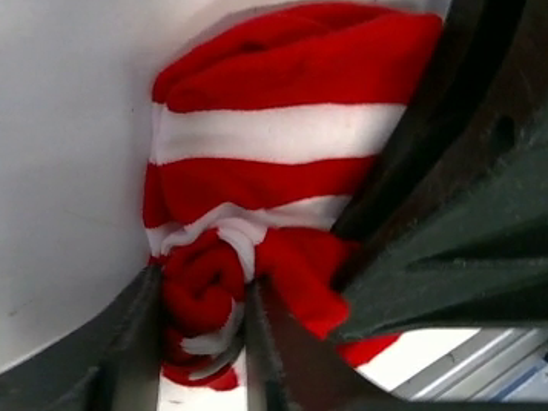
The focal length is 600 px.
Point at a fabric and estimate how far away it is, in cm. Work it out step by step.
Position in the image: (274, 118)
Endpoints: (189, 384), (315, 4)
Size in the image = √((315 − 189)² + (384 − 4)²) = 400 px
Physical size ≈ 9.7 cm
Distance = focal length × physical size / size in the image = 600 × 9.7 / 400 = 14.6 cm
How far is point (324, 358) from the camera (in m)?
0.091
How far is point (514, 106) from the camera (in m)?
0.118
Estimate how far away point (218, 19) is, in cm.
12.7
